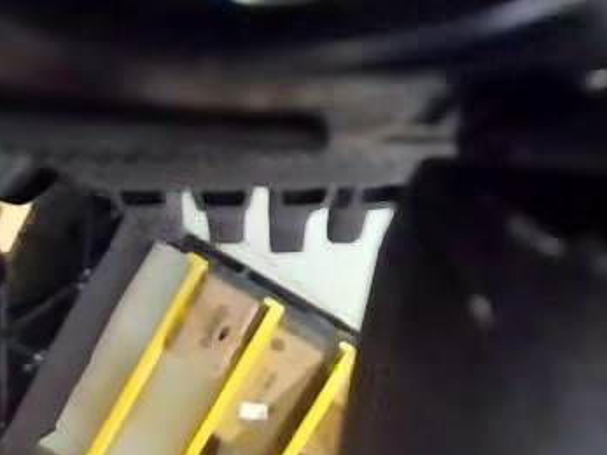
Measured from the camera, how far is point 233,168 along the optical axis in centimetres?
7.1

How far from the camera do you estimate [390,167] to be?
0.07 meters

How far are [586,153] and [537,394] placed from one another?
0.02m

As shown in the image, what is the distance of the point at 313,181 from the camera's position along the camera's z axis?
78mm

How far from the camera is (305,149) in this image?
2.49 inches

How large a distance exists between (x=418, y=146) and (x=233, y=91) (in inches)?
0.81

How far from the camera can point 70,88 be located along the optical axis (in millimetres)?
52

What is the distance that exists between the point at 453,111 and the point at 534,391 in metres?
0.03

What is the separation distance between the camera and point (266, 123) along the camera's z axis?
58 mm

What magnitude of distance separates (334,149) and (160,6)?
24mm

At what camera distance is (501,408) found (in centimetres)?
4.8

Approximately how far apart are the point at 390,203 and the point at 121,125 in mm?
54

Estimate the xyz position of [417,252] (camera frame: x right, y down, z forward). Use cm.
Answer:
(1.2, 0.3, 5.7)

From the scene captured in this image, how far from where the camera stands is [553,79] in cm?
5.3

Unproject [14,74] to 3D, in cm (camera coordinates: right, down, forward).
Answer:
(-2.8, -1.5, 5.0)

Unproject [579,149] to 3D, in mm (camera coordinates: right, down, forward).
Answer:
(25, -7, 52)

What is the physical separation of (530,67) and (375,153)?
17 millimetres

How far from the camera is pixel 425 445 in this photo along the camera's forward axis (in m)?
0.05
